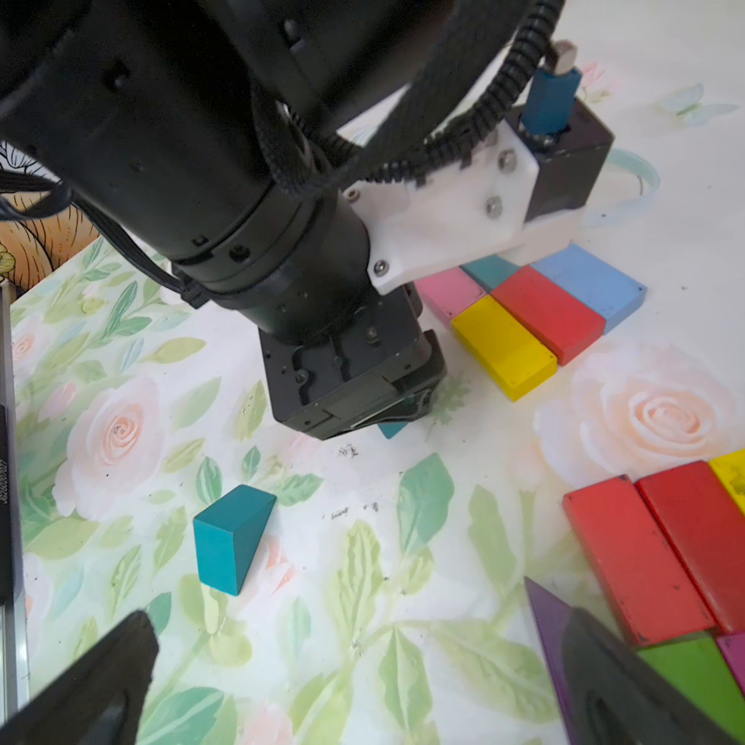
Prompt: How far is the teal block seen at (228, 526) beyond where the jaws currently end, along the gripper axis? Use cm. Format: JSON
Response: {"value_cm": 11}

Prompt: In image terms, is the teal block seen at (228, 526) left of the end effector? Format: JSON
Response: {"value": true}

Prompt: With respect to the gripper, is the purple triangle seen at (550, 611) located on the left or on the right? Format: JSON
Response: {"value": "right"}

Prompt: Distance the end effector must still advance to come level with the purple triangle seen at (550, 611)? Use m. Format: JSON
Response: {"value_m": 0.05}

